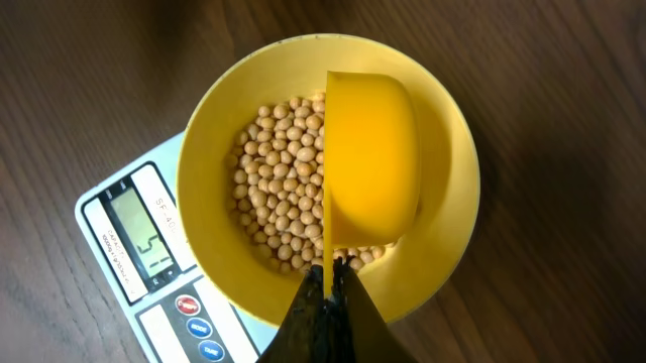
Work out how long the display seen at (128, 208) is.
A) 2.6 cm
B) 5.0 cm
C) 1.3 cm
Answer:
B
